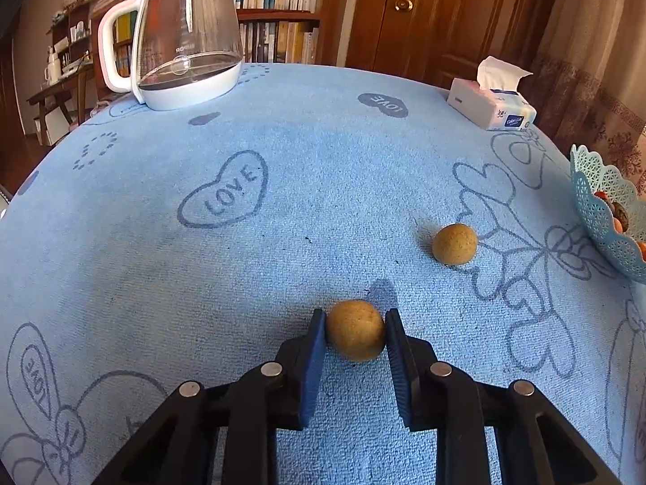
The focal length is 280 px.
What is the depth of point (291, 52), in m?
0.895
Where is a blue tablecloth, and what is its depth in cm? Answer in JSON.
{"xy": [314, 229], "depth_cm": 16.4}
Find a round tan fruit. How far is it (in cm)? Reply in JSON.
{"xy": [354, 332], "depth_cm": 10.5}
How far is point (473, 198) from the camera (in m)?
0.211
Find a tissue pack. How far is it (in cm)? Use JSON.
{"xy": [493, 107], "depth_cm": 30.4}
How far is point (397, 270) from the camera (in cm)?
15.5
